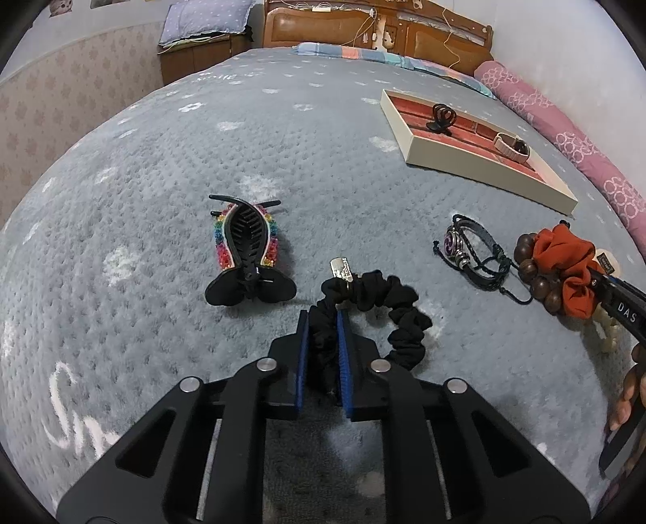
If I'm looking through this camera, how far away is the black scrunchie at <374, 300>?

12.6 cm

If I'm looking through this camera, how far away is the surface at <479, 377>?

11.1 cm

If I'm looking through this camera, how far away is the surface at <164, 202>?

17.3 cm

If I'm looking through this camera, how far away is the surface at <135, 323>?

10.7 cm

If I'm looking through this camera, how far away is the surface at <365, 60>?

105.0 cm

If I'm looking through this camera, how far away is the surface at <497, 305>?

14.6 cm

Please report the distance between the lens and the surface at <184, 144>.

24.0 cm

